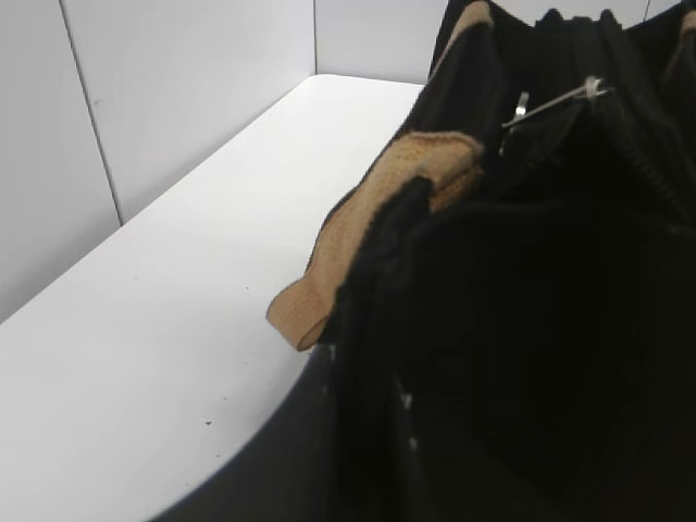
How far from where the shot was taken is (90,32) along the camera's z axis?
0.414m

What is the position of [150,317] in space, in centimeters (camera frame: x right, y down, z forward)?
(-13.8, 5.2, 37.6)

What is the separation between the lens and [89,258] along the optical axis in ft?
1.420

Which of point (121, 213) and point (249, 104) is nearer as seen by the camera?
point (121, 213)

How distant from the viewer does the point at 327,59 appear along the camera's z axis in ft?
2.728

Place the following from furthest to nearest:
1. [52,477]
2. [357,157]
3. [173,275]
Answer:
1. [357,157]
2. [173,275]
3. [52,477]

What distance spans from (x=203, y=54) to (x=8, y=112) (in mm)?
236

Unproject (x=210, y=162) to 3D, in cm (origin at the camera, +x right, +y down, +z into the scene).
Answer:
(-14.9, -8.7, 58.0)

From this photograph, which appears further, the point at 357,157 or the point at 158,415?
the point at 357,157

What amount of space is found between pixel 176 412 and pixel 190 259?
0.499 feet

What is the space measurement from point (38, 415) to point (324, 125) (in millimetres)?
461

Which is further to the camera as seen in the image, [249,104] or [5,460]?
[249,104]

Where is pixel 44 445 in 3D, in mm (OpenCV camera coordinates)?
(-164, 109, 291)

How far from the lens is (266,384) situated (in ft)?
1.069

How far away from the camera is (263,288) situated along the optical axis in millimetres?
401

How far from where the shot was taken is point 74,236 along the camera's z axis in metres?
0.435

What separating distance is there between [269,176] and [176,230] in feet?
0.408

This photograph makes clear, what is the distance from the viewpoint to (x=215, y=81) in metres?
0.584

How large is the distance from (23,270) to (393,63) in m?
0.585

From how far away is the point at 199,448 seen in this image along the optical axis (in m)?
0.290

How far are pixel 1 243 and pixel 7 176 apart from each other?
0.151 ft

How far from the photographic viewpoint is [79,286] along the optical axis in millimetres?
404

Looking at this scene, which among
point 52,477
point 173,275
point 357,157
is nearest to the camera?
point 52,477
